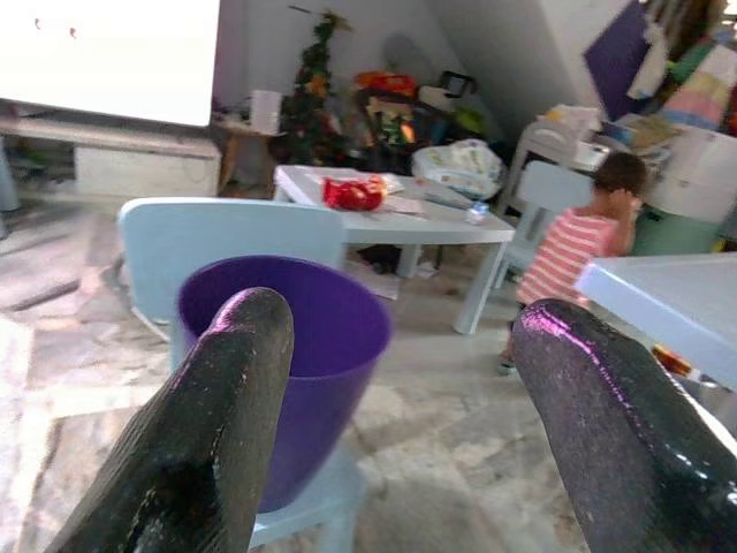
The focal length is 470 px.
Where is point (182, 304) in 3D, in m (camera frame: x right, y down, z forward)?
(-0.244, 0.041, 0.596)

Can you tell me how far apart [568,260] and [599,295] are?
2.912ft

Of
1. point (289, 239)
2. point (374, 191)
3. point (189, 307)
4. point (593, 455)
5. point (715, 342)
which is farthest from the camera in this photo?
point (374, 191)

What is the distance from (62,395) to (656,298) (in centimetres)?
125.1

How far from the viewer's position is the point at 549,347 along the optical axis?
88mm

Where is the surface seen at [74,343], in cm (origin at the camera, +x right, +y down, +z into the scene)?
(-81.8, 19.6, 127.0)

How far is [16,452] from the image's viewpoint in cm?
97.6

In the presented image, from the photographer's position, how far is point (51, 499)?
2.994ft

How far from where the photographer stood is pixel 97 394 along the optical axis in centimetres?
114.6

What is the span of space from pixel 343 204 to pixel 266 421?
1296 mm

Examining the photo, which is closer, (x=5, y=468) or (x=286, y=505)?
(x=286, y=505)

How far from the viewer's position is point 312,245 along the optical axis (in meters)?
0.89

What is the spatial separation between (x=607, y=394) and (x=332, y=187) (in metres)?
1.31

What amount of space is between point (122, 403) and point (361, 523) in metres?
0.64

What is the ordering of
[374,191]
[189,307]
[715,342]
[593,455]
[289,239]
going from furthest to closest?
[374,191] > [289,239] > [189,307] > [715,342] > [593,455]

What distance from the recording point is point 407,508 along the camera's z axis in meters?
1.07

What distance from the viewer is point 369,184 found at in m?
1.39

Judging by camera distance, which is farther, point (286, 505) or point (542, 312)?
point (286, 505)

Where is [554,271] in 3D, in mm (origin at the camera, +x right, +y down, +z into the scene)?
(566, -4, 1461)

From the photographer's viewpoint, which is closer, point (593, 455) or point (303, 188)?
point (593, 455)

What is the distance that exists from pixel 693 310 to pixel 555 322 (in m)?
0.57

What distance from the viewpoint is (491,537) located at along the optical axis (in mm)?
1060

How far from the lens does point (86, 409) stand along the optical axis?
3.618 ft
